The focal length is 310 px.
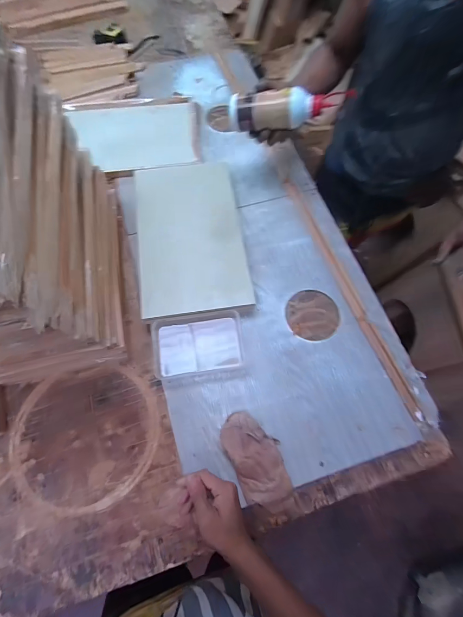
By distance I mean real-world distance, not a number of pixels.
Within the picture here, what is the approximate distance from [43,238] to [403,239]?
140.9 cm

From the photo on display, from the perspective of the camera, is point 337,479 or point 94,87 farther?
point 94,87

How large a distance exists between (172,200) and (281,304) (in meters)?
0.334

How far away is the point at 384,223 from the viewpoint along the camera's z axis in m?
1.016

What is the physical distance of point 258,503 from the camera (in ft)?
1.697

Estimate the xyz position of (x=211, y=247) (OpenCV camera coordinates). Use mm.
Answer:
(-43, -129, 658)

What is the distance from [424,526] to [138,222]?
144.3 centimetres

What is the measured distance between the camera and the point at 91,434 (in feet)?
1.862

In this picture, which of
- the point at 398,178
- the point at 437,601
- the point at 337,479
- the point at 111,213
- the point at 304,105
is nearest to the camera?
the point at 337,479

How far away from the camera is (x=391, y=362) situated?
23.55 inches

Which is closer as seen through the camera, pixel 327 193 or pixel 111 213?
pixel 111 213

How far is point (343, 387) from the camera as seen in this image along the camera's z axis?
0.588m

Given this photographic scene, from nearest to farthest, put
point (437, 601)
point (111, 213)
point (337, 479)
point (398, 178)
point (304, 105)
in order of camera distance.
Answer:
point (337, 479), point (304, 105), point (111, 213), point (398, 178), point (437, 601)

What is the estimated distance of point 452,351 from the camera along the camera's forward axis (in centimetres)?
102.8

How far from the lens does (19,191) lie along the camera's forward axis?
339 mm

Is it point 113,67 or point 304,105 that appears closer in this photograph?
point 304,105

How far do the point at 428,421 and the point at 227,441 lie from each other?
35.9 cm

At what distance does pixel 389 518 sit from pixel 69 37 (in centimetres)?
204.2

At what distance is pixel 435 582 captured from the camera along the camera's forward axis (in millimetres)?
1037

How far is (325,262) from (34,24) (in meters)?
1.240

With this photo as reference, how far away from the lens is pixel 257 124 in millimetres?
643

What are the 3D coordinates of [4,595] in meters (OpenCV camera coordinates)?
(-0.348, 0.440, 0.475)

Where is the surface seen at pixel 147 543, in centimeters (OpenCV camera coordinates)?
(-13.6, 38.2, 50.3)
